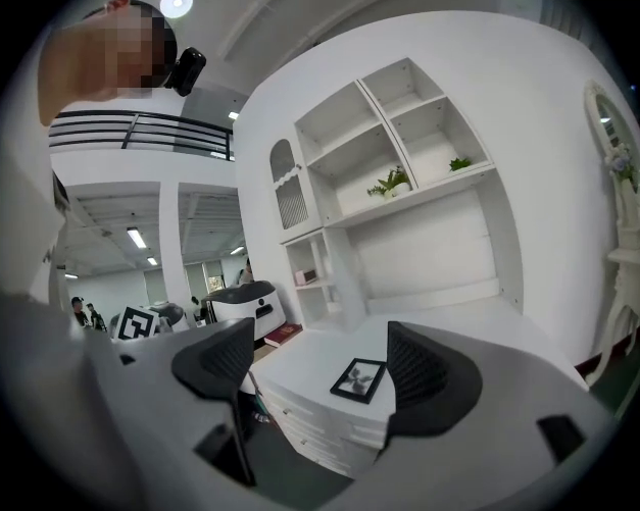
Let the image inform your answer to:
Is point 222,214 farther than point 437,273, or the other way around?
point 222,214

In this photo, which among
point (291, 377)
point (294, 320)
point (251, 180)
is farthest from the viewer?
point (251, 180)

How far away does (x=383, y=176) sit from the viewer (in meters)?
0.704

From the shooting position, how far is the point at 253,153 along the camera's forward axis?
1.502 meters

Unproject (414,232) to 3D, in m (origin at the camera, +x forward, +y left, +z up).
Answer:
(0.695, -0.475, 0.114)

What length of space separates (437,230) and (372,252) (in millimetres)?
360

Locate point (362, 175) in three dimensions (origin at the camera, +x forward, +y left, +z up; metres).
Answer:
(0.764, -0.235, 0.433)

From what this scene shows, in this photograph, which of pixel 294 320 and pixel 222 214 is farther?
pixel 222 214

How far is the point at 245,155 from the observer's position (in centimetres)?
162.6

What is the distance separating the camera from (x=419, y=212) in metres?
0.670

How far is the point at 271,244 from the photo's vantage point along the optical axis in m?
1.447

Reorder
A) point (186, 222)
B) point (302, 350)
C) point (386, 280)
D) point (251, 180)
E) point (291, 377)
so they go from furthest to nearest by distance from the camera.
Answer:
point (186, 222), point (251, 180), point (386, 280), point (302, 350), point (291, 377)

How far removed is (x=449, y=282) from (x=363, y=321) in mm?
473

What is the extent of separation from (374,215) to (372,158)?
1.073 feet

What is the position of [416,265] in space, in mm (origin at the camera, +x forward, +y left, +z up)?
(710, -493, -55)

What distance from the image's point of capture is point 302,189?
69.4 centimetres

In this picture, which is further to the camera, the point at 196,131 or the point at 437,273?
the point at 196,131

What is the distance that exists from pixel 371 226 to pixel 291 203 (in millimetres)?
451

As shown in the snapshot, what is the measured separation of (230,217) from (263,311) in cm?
266.4

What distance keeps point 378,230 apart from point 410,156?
41.9 centimetres

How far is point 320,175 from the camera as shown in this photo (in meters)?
0.755

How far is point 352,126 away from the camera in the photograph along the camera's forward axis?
2.442ft

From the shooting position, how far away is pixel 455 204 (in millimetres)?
559
